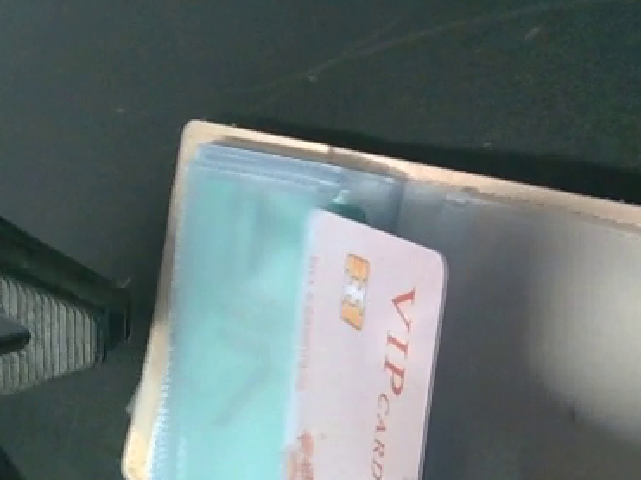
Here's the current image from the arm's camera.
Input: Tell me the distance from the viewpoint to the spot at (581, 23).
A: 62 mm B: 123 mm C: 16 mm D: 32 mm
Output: B
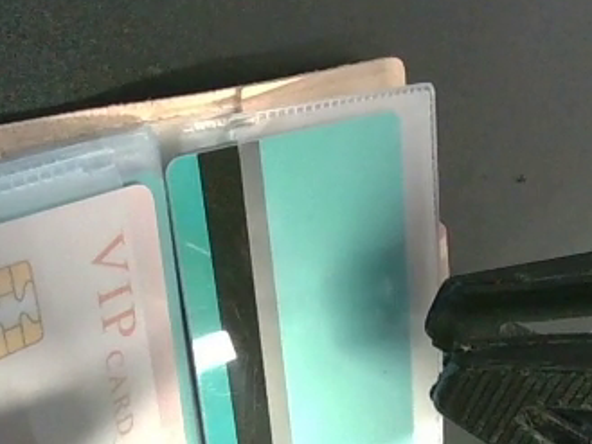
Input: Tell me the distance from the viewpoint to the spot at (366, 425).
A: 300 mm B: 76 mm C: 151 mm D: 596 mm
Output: C
